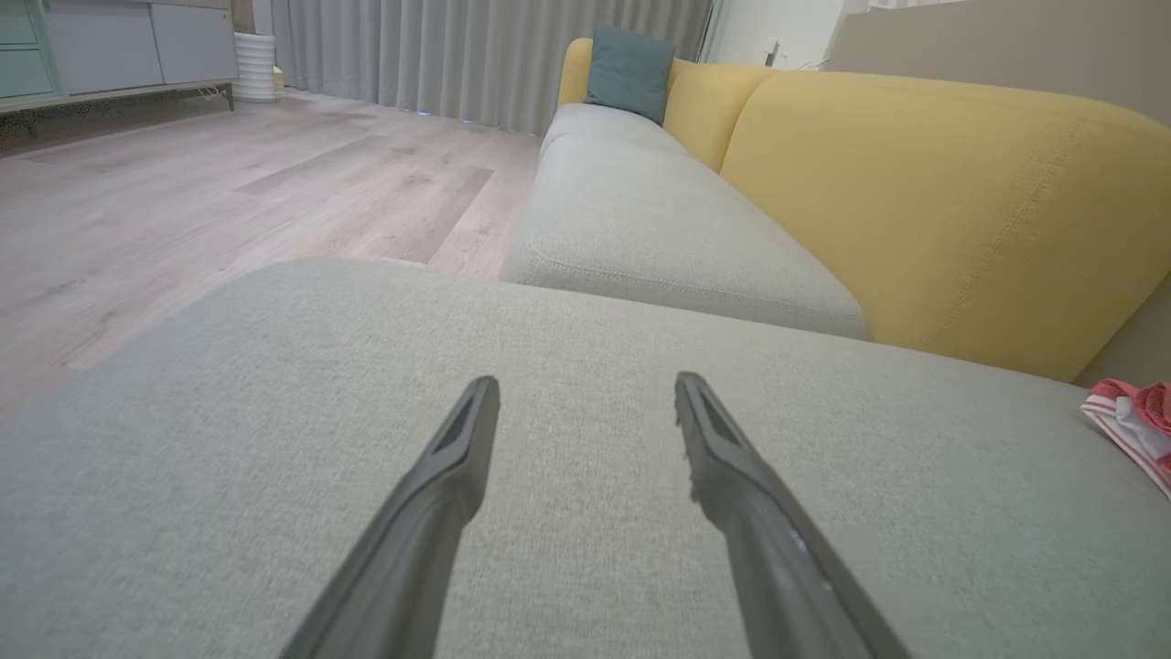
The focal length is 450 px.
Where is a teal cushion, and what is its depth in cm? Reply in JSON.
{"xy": [632, 58], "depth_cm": 242.1}
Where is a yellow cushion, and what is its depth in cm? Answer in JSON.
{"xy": [714, 88], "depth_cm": 174.8}
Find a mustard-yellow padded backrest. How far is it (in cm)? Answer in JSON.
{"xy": [973, 198], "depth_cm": 58.3}
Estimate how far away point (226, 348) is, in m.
0.293
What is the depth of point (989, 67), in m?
0.921
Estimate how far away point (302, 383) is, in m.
0.272
